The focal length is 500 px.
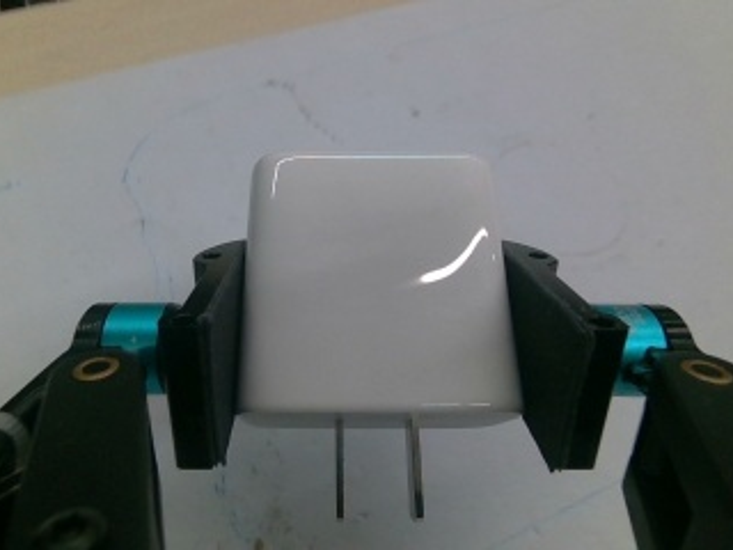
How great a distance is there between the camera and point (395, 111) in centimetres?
20.1

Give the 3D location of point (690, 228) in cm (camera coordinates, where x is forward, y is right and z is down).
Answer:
(18.5, 11.4, -1.7)

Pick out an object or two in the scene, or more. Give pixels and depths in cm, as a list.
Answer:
- glossy white plug adapter (372, 285): 9.3 cm

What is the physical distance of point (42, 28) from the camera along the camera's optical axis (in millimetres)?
228

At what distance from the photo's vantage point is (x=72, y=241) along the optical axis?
15.8 centimetres

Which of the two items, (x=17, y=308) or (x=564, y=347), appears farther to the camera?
(x=17, y=308)

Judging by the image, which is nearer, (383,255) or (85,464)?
(85,464)

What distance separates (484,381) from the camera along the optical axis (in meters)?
0.087

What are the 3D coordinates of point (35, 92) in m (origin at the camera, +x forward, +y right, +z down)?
(0.190, -0.134, -0.074)

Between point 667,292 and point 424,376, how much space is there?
0.122 m

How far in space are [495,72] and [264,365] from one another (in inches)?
7.18

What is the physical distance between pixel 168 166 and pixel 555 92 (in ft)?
0.527

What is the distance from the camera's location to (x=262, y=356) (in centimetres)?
8.7

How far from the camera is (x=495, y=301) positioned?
0.306 feet

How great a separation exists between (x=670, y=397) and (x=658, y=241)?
0.131m

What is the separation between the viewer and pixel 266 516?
0.411 feet

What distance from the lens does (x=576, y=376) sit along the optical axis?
0.075 metres

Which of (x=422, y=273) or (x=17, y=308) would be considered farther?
(x=17, y=308)
